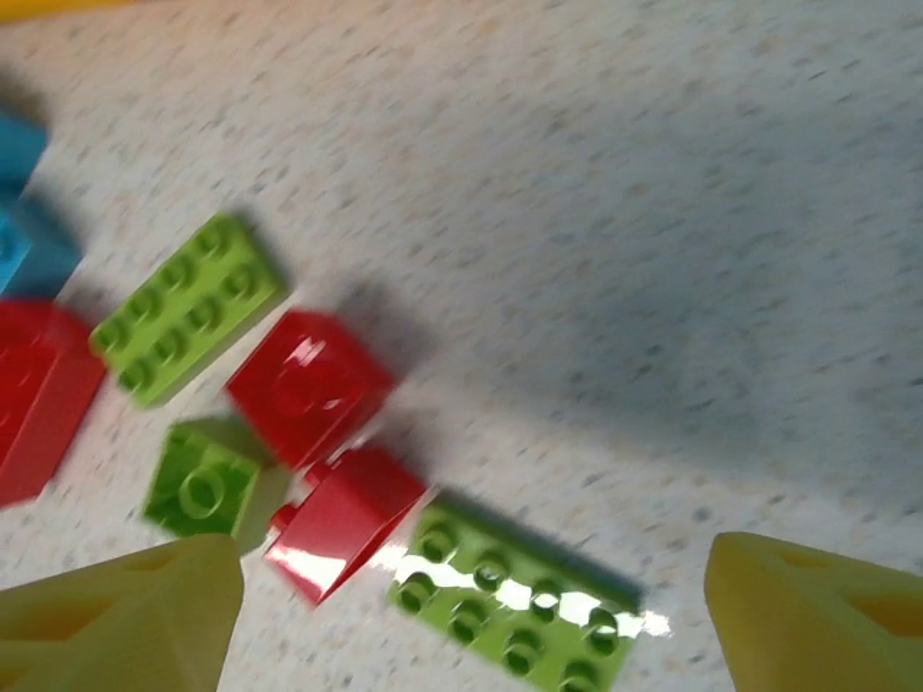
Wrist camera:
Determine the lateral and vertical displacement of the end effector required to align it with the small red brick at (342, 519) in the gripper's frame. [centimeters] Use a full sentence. It's 3.2 cm left and 2.8 cm down in the gripper's frame.
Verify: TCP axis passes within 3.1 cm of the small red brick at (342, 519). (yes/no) no
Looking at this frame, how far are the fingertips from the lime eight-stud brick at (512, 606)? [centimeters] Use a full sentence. The lime eight-stud brick at (512, 606) is located 6.7 cm from the end effector's fingertips.
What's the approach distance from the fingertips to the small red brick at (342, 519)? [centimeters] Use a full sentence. The approach depth from the fingertips to the small red brick at (342, 519) is about 4.0 cm.
